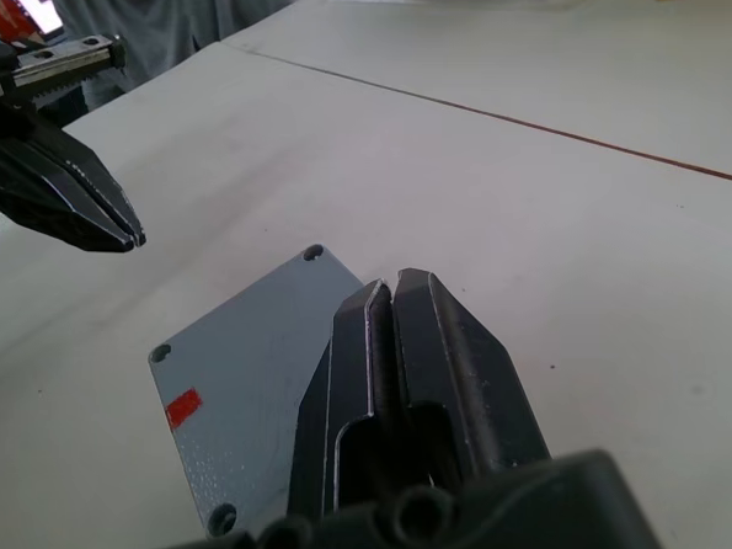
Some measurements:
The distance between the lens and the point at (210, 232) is 27.9 cm.
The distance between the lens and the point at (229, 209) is 29.5 cm.
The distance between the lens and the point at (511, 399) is 6.3 cm.
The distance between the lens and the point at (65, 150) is 15.4 cm.
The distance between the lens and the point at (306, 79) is 42.8 cm.
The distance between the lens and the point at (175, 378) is 13.3 cm.
